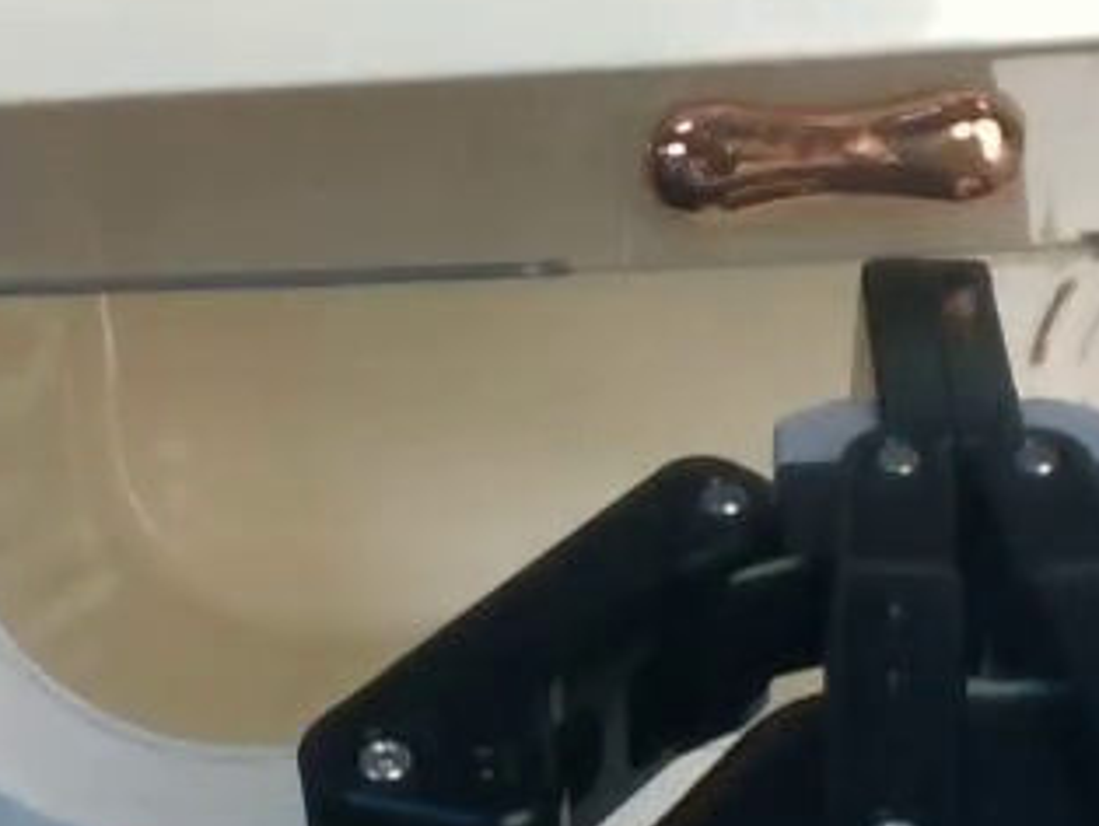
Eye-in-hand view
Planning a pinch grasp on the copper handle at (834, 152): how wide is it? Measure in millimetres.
approx. 10mm
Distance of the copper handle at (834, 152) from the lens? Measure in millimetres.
approx. 254mm
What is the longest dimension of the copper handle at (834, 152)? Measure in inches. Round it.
approx. 2in
